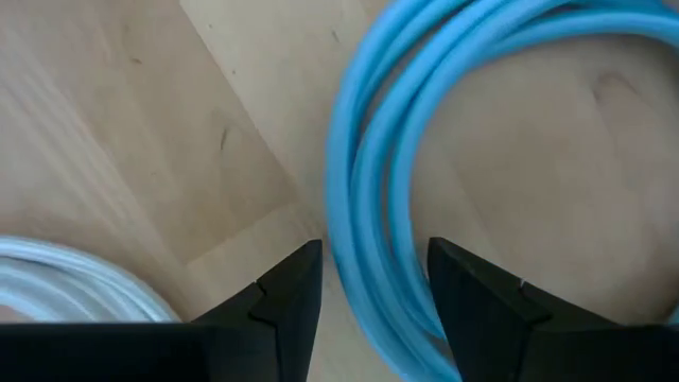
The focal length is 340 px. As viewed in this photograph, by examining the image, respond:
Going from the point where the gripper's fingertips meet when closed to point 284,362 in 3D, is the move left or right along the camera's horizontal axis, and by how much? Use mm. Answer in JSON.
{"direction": "left", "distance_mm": 21}

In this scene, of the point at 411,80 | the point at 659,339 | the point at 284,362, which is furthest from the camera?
the point at 411,80

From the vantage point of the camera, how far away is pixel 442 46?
0.313 ft

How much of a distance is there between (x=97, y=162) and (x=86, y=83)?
26 millimetres

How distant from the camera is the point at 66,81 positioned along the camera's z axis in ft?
0.363

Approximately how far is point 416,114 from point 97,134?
10.4 cm

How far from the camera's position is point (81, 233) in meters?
0.119

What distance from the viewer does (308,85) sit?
0.356 ft

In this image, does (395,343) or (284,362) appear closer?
(284,362)

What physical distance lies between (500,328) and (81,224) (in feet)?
0.439

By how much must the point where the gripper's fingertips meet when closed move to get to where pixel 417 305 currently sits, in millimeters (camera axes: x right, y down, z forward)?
(14, 18, 1)

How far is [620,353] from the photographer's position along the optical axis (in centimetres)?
4.1

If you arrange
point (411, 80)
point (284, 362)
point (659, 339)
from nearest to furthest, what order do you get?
1. point (659, 339)
2. point (284, 362)
3. point (411, 80)

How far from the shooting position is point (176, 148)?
11.3 centimetres

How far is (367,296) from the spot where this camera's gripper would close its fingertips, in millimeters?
14

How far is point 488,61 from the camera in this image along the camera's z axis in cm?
10.4

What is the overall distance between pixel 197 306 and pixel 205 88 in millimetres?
76

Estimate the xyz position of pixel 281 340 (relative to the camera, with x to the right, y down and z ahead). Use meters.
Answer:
(-0.011, 0.026, 0.061)

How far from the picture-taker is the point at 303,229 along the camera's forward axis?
116mm

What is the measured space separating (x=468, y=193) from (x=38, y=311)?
0.144 meters

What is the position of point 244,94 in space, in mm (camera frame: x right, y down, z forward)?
(-31, -31, 110)

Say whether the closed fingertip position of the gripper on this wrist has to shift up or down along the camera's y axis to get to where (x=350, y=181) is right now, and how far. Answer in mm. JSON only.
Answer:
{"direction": "up", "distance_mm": 22}

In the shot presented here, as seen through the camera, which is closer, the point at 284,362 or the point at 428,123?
the point at 284,362

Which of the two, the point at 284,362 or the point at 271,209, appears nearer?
the point at 284,362

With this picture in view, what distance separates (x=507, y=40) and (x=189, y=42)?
0.097 meters

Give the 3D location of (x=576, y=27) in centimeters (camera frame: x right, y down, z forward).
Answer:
(6.8, -4.8, 9.8)

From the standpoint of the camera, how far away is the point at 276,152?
0.112m
